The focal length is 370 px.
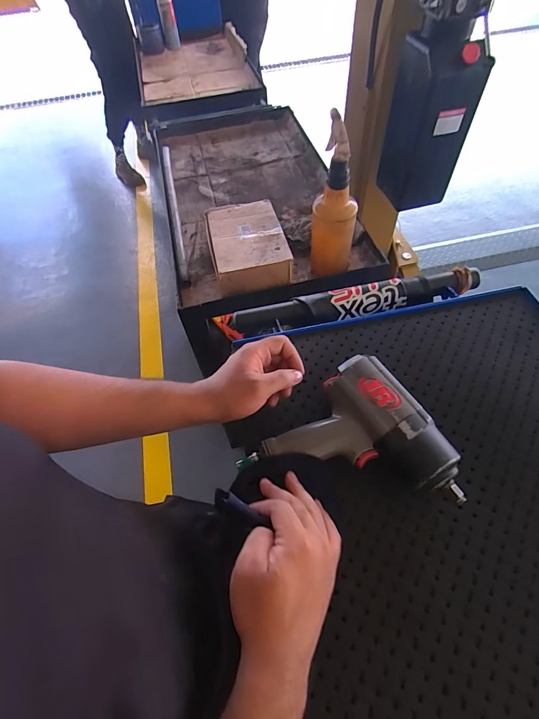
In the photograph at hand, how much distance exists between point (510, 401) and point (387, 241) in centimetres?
128.5

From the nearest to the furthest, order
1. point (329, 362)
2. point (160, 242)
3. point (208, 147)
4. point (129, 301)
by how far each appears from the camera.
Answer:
point (329, 362) → point (208, 147) → point (129, 301) → point (160, 242)

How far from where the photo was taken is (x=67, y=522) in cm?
22.2

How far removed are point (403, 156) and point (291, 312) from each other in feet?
2.711

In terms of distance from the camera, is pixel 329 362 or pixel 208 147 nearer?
pixel 329 362

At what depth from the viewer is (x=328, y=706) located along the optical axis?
311mm

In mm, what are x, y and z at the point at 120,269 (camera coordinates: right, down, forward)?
(-875, -528, 2141)

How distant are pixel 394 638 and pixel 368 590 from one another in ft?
0.137

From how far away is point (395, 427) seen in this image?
0.386 meters

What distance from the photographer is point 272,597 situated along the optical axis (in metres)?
0.273

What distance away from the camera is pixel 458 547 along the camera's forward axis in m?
0.377

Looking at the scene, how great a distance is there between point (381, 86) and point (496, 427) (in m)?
1.161

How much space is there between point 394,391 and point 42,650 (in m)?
0.353

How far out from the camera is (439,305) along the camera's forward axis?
557mm

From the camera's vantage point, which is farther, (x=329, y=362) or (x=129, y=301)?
(x=129, y=301)

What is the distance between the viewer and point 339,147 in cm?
60.3

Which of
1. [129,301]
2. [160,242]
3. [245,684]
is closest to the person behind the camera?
[245,684]

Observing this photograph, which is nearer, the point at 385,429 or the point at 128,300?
the point at 385,429

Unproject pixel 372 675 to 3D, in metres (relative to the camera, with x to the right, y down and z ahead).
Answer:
(0.091, 0.279, 0.323)

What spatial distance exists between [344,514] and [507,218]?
95.51 inches

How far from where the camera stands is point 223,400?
39.3 cm

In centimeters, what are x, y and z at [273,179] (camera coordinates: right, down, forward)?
(1.2, -52.6, 106.5)

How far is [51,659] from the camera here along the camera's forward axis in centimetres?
18.1
